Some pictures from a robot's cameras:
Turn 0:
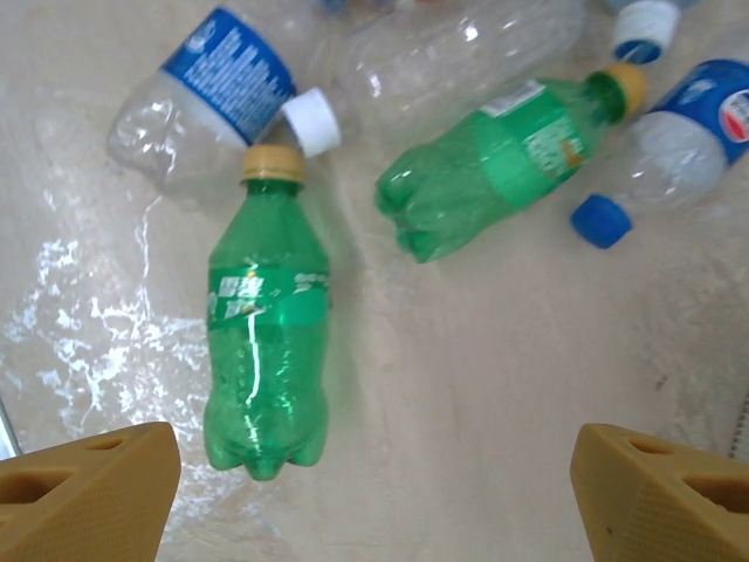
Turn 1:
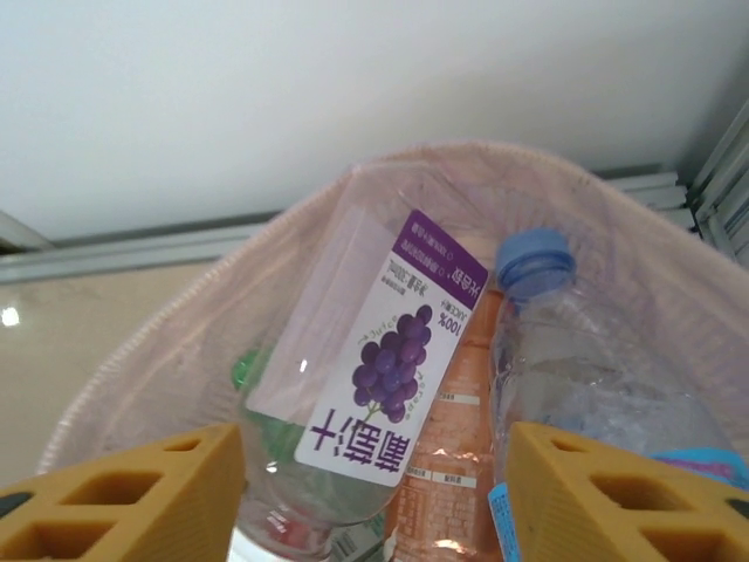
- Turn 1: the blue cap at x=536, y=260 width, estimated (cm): 3.1
